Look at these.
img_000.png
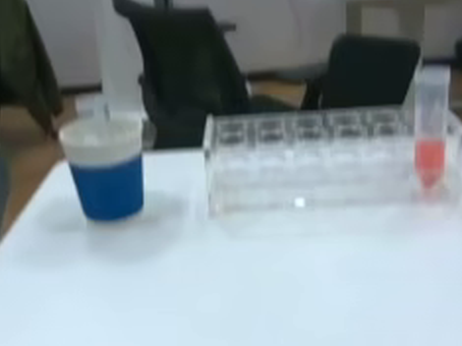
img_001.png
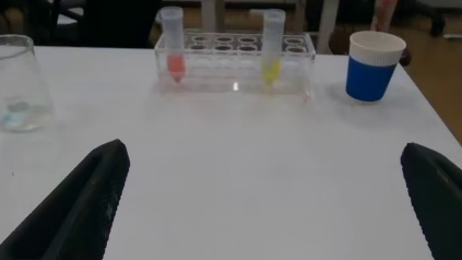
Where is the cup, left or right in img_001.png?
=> right
